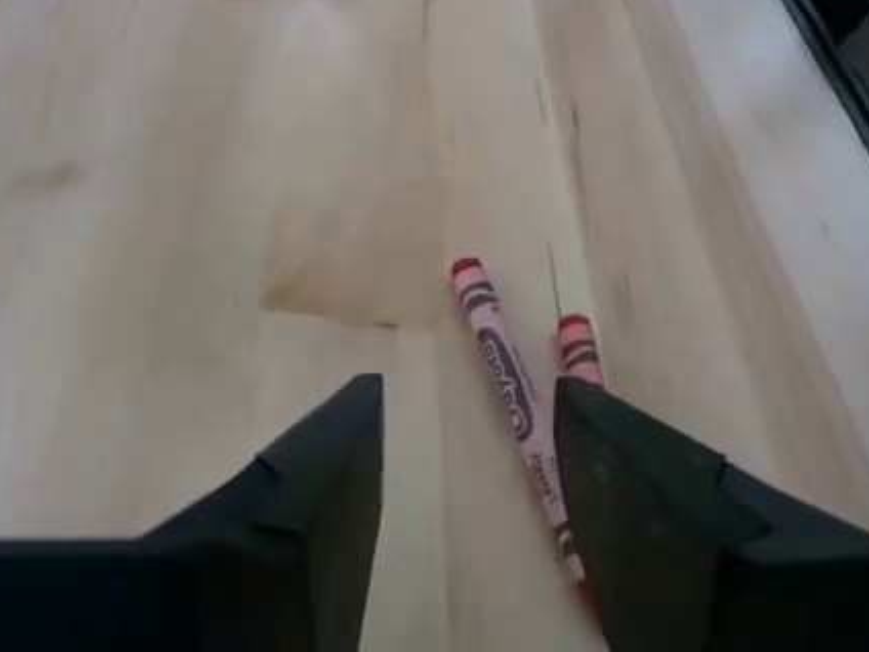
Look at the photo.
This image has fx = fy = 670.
Q1. how far till the fingertips are even with the pink crayon @ 476,294
A) 37 millimetres B) 61 millimetres
A1. B

